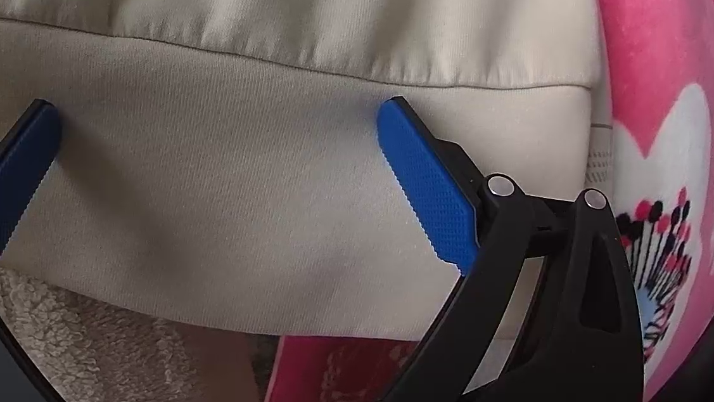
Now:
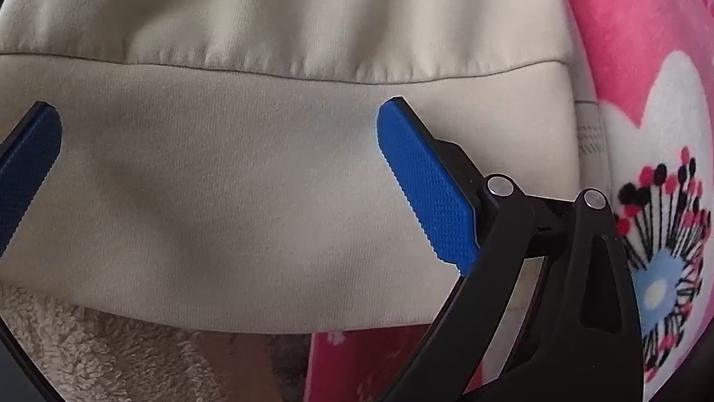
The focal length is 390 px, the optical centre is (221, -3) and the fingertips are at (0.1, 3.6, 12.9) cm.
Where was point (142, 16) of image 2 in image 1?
out of view
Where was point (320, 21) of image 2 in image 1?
[337, 0]
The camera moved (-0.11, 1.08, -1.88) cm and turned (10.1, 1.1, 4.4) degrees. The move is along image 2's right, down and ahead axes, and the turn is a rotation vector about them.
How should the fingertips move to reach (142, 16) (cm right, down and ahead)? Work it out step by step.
Match in image 1: out of view, so can't triangulate
Estimated depth ≈ 13.5 cm
Right of the camera = (x − centre x) × depth / focal length = (142 − 221) × 13.5 / 390 = -2.7 cm
Down from the camera = (y − centre y) × depth / focal length = (16 − (-3)) × 13.5 / 390 = 0.7 cm
From the fingertips = (right, down, depth) − fingertips = (-2.7, 0.7, 13.5) − (0.1, 3.6, 12.9) = (-2.8, -2.9, 0.6) cm
Between the fingers? no
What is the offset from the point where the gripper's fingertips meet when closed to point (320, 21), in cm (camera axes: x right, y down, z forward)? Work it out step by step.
Match in image 1: (337, 0)
Lens distortion: small
With the camera's turn undone = (337, 0) rotated by (-10.1, -1.1, -4.4) degrees = (333, 60)
Parallax in y = 60 − 21 = 39 px
Pixels from centre = 60 − (-3) = 63 px
Depth = (focal length × move down − pixels from centre × move ahead) / parallax = (390 × 1.08 − 63 × (-1.88)) / 39 = (421.2 − (-118.44)) / 39 = 539.64 / 39 = 13.8 cm
Right of the camera = (x − centre x) × depth / focal length = (320 − 221) × 13.8 / 390 = 3.5 cm
Down from the camera = (y − centre y) × depth / focal length = (21 − (-3)) × 13.8 / 390 = 0.8 cm
From the fingertips = (right, down, depth) − fingertips = (3.5, 0.8, 13.8) − (0.1, 3.6, 12.9) = (3.4, -2.8, 0.9) cm
Between the fingers? no
